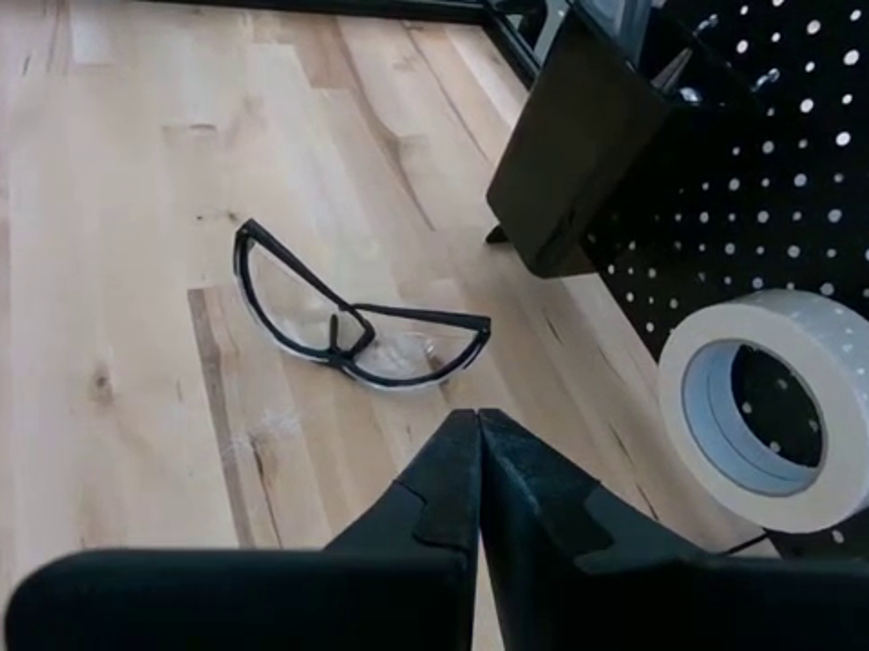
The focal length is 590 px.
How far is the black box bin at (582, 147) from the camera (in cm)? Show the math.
True size ≈ 8.9 cm
Edges: (543, 71), (655, 193)
Apparent size = √((655 − 543)² + (193 − 71)²) = 166 px
Depth = focal length × true size / apparent size = 590 × 8.9 / 166 = 31.6 cm
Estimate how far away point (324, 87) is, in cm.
51.0
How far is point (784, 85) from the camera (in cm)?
29.3
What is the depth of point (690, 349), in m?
0.312
